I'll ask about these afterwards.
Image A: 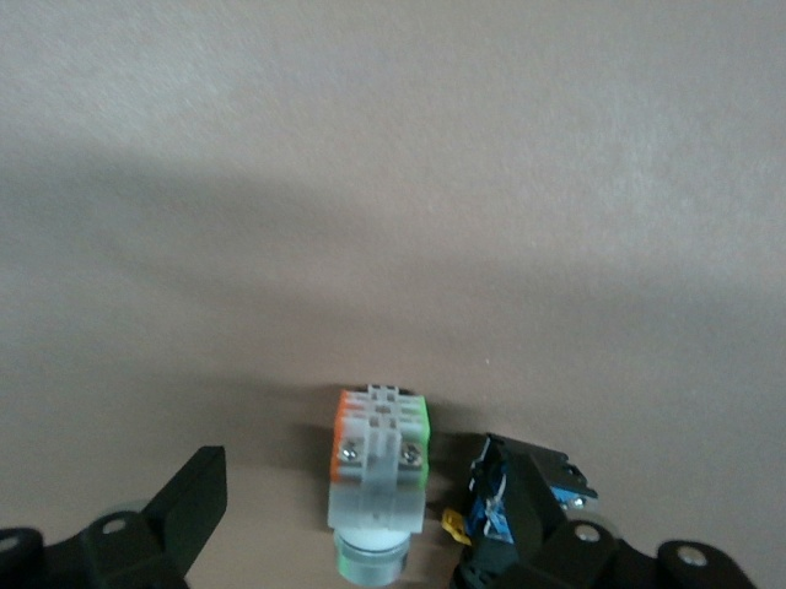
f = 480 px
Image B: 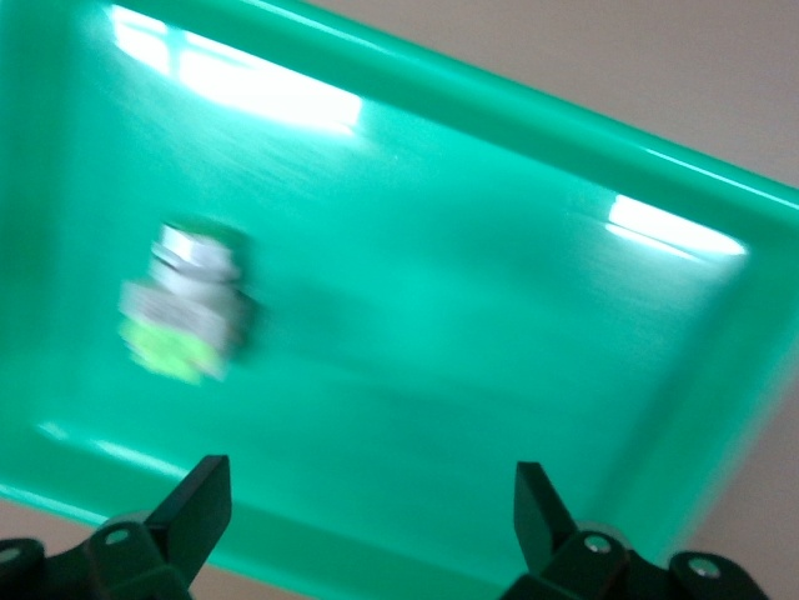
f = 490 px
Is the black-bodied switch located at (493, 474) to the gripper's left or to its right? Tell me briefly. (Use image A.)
Right for the black-bodied switch located at (493, 474).
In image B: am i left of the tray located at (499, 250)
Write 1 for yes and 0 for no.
1
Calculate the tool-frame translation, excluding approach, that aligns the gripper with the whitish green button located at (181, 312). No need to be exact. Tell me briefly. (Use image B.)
Approximately 8 cm left and 6 cm up.
